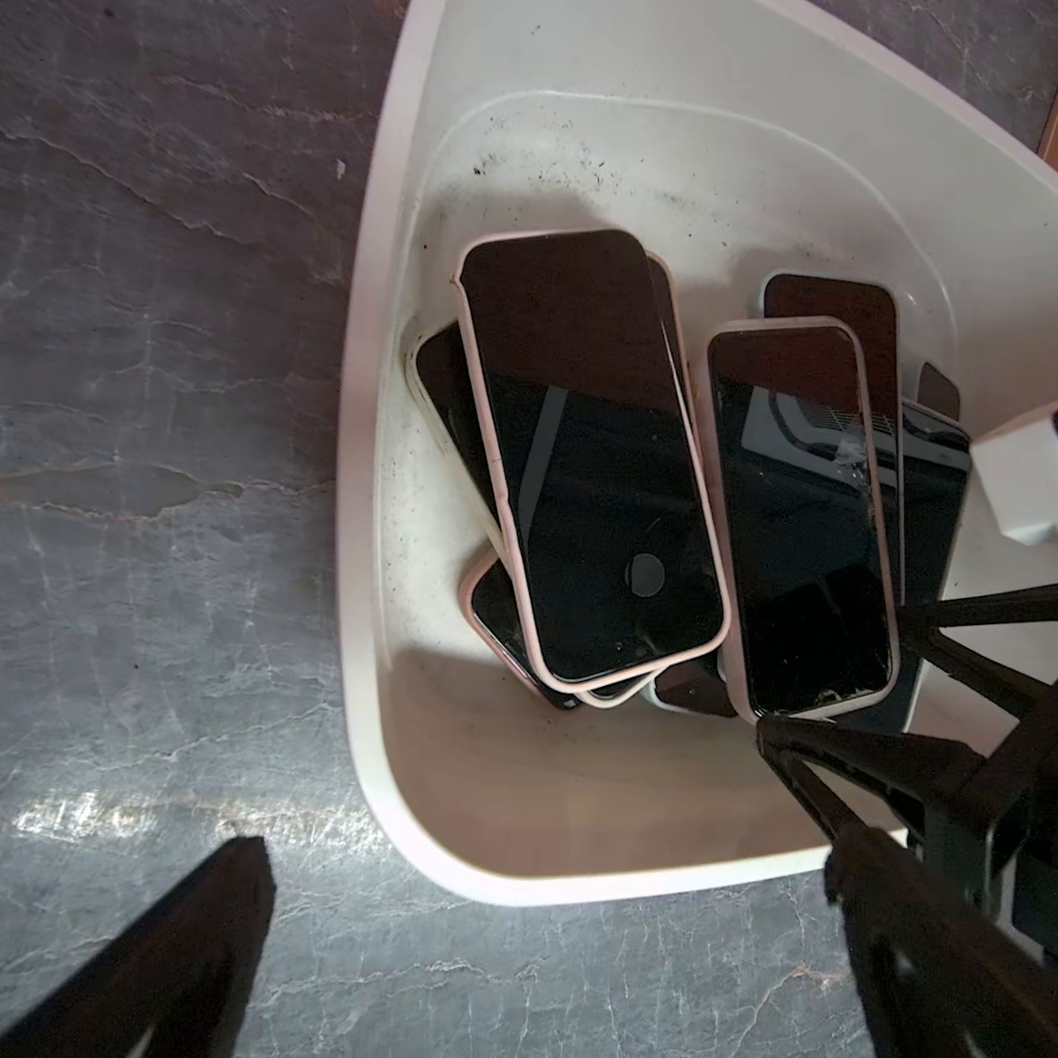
Find the distance between the pink-cased phone @ column 652, row 666 and the camera. Answer in centimetres.
=> 20.6 cm, roughly.
Looking at the pink phone @ column 611, row 545, how wide is it? Answer in centimetres.
=> Roughly 7.7 cm.
How far does the pink phone @ column 611, row 545 extend at its longest? Answer in centimetres.
=> 14.9 cm.
What's the distance from my viewpoint to the pink phone @ column 611, row 545? Answer in centimetres.
=> Depth: 20.7 cm.
